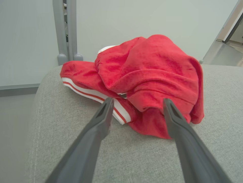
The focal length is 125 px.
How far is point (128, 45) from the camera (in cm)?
18.0
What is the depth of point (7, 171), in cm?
36.0
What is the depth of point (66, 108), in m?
0.211
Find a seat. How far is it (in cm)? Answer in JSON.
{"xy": [225, 127], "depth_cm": 23.8}
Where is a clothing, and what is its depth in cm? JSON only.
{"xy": [149, 68], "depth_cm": 12.3}
